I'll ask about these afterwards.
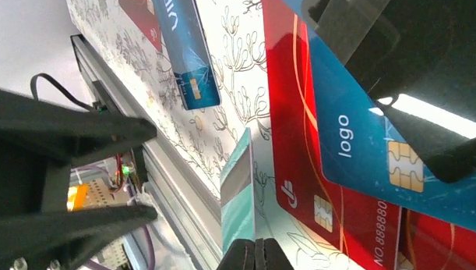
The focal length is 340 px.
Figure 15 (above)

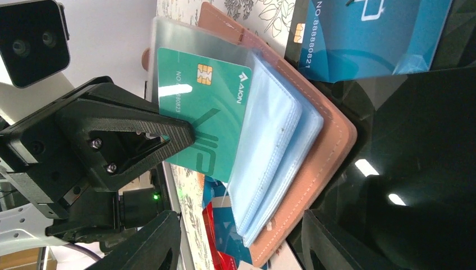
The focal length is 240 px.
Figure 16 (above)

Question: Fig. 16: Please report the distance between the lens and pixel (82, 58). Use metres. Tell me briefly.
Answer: 0.496 metres or so.

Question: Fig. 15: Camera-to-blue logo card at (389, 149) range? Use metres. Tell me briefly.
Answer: The depth is 0.075 metres.

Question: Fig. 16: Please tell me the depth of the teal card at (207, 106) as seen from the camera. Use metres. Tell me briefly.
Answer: Maybe 0.144 metres.

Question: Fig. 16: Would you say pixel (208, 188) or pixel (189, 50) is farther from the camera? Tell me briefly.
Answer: The more distant is pixel (208, 188).

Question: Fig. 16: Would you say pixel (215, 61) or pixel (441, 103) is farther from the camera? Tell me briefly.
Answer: Pixel (215, 61) lies farther out.

